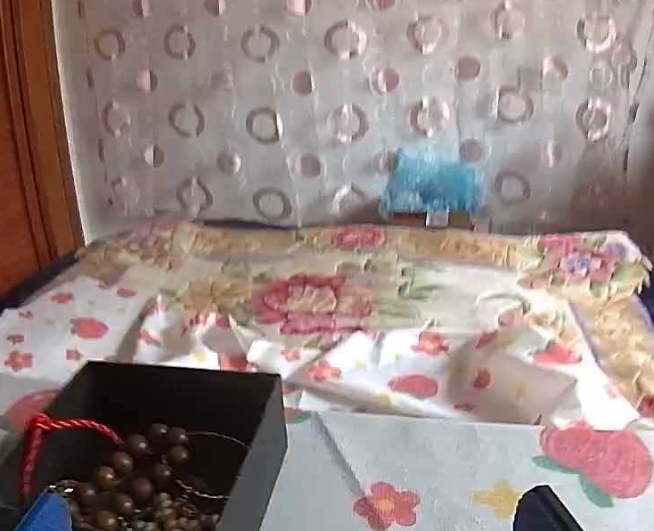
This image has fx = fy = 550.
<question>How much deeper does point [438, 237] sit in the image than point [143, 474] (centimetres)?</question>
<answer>Just about 113.3 cm.</answer>
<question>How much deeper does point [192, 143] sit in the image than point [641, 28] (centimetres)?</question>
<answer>Just about 46.6 cm.</answer>
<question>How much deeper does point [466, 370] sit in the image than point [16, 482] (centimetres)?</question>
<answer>Just about 62.2 cm.</answer>
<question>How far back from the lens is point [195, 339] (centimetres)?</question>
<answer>I'd say 92.5 cm.</answer>
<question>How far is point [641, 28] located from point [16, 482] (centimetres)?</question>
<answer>Close to 223.2 cm.</answer>
